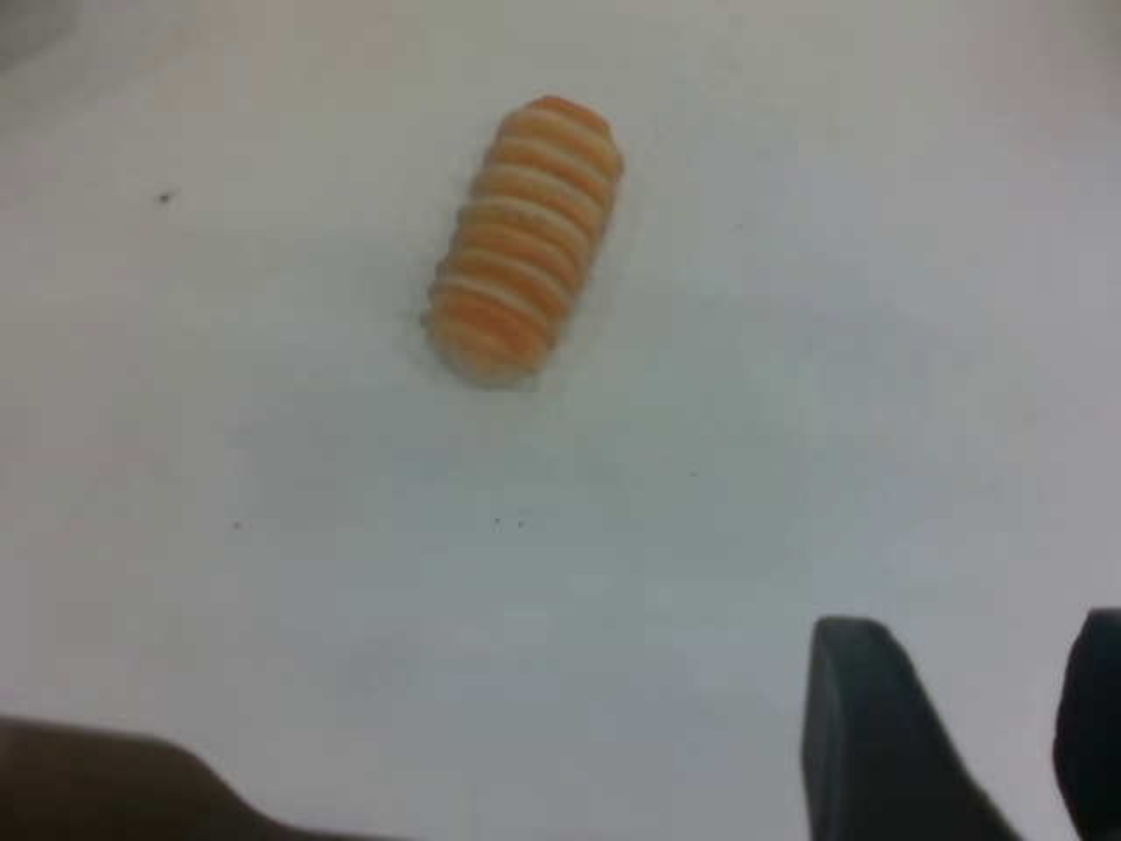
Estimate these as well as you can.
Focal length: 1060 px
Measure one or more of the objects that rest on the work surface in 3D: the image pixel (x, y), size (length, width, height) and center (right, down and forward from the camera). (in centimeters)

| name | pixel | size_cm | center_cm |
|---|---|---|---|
| orange striped bread roll | [526, 239] | [14.2, 5.9, 4.3] | [-1.4, -7.9, 47.9] |

